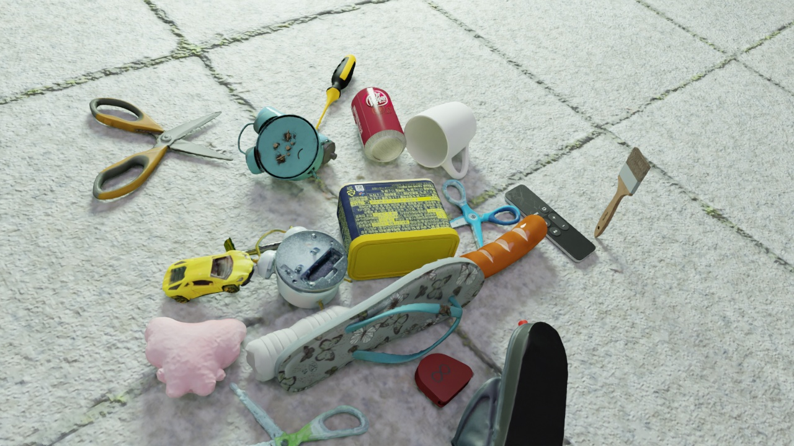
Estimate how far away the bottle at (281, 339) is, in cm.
61.6
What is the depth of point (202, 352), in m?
0.553
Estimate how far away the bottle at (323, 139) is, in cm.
82.0
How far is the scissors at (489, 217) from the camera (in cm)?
80.2
